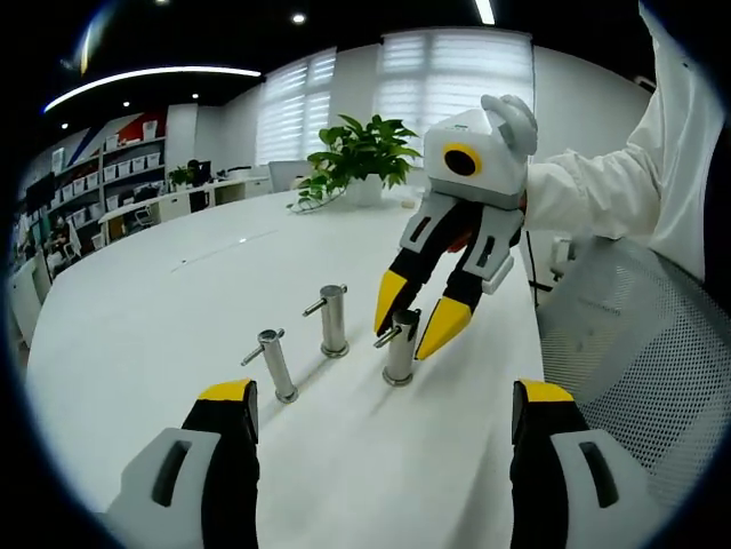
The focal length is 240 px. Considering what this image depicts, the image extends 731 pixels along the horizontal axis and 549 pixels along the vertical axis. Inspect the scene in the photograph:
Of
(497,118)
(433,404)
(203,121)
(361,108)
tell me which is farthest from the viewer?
(203,121)

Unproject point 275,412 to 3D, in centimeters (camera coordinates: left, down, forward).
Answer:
(7.9, 10.0, 15.0)

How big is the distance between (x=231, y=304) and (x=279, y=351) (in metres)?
0.173

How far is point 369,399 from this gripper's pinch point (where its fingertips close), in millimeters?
69

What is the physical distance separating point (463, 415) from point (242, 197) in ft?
10.710

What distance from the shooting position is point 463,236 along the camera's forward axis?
0.673ft

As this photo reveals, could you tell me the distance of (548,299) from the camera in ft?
0.959

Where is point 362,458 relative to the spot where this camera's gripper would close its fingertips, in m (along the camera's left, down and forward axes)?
(0.016, 0.059, 0.012)

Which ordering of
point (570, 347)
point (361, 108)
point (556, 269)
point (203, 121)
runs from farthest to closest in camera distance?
point (203, 121)
point (361, 108)
point (556, 269)
point (570, 347)

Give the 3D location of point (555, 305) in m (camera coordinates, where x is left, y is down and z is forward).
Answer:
(-0.241, 0.037, 0.272)

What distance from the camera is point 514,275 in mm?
418

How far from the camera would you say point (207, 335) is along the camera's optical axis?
208 millimetres

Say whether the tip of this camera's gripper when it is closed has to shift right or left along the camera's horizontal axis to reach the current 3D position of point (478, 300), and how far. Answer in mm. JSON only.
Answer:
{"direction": "right", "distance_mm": 64}

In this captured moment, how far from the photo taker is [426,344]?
0.509 ft

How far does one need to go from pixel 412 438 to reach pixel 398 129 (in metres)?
0.889

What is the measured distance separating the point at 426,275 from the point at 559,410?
140 millimetres

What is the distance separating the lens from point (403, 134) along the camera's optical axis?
754mm

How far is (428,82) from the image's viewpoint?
73.80 inches

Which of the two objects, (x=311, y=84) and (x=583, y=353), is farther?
(x=311, y=84)

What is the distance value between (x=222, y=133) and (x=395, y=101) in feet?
13.494

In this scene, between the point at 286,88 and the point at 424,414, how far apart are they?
13.936ft

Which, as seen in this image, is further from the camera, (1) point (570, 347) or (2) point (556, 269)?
(2) point (556, 269)

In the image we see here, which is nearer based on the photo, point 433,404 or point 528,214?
point 433,404

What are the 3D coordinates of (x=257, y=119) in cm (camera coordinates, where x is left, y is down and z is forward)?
(215.1, -277.2, 313.6)

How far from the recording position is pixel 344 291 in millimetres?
196

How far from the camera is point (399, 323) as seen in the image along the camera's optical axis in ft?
0.525

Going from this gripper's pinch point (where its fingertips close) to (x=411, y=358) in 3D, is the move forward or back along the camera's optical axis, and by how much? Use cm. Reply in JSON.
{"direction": "forward", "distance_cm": 6.5}
